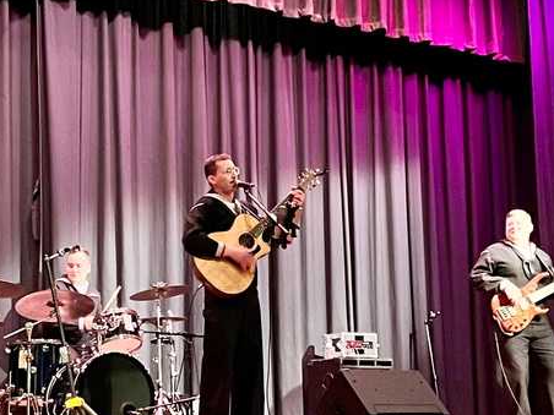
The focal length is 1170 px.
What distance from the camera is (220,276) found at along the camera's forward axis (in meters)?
5.34

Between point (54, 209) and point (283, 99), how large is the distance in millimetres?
2104

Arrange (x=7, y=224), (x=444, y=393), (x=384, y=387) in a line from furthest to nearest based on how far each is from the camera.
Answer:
(x=444, y=393), (x=7, y=224), (x=384, y=387)

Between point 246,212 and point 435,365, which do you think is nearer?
point 246,212

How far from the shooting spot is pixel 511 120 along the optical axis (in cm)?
979

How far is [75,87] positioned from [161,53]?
77 cm

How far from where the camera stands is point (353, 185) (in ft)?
29.0

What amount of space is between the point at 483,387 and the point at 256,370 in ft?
13.4

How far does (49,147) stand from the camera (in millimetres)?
7358

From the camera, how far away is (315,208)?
862cm

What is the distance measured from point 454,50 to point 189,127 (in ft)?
8.21

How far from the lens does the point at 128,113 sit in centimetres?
779

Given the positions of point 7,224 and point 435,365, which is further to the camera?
point 435,365

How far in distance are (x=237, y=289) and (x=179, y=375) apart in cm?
234

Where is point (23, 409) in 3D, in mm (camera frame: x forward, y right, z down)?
(6115, -1343, 1076)

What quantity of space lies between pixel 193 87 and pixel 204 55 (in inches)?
9.8

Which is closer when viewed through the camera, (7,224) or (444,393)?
(7,224)

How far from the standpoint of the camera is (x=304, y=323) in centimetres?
846

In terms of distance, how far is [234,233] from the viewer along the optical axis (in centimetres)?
551

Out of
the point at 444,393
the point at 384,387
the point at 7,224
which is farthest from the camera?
the point at 444,393

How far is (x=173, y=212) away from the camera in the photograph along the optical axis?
25.9 ft

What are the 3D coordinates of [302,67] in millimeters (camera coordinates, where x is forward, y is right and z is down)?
(8739, 184, -1040)

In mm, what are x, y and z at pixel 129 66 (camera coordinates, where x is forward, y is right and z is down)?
(7815, -994, -950)
